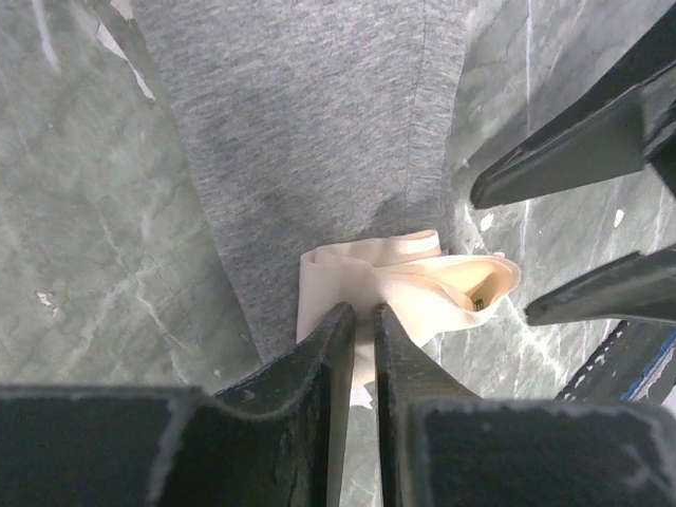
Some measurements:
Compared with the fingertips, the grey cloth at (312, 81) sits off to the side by 1.3 cm to the left.
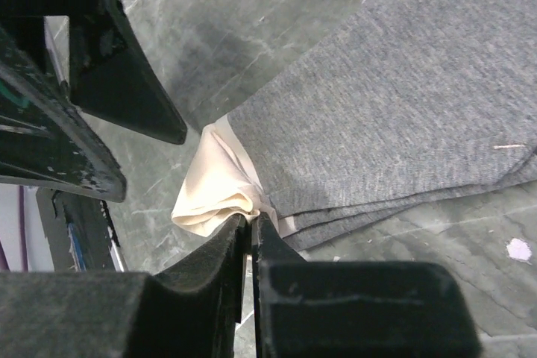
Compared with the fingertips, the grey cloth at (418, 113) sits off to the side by 6.5 cm to the right.
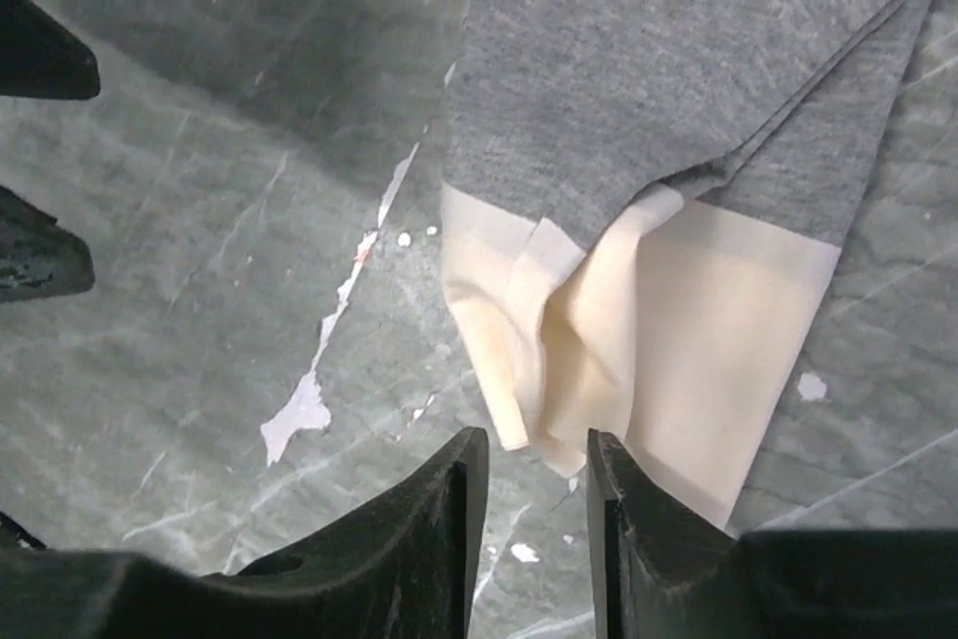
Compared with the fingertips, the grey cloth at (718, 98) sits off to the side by 3.9 cm to the right.
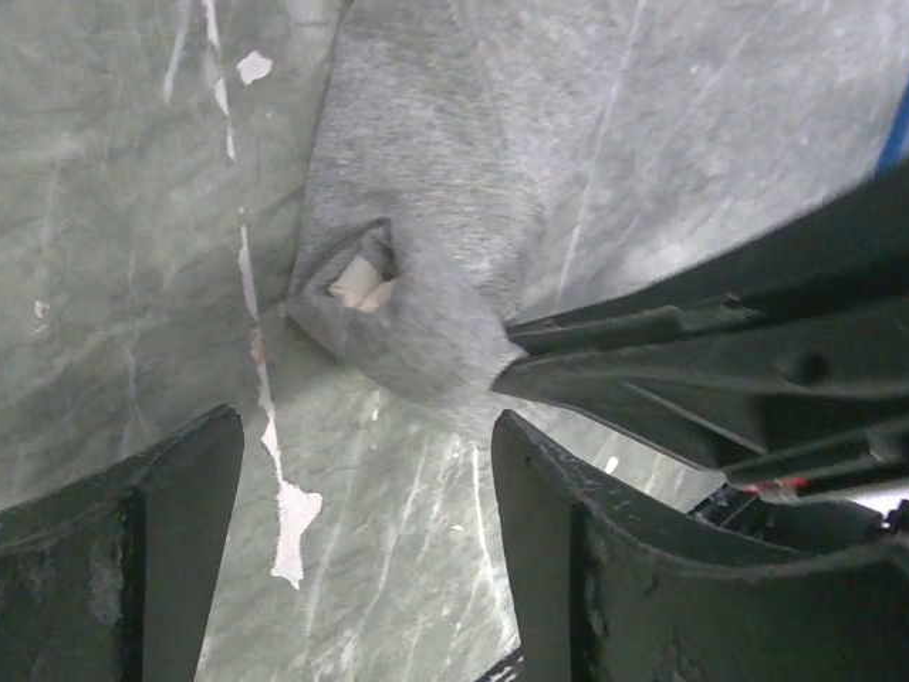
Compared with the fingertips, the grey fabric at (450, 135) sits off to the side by 2.4 cm to the right.
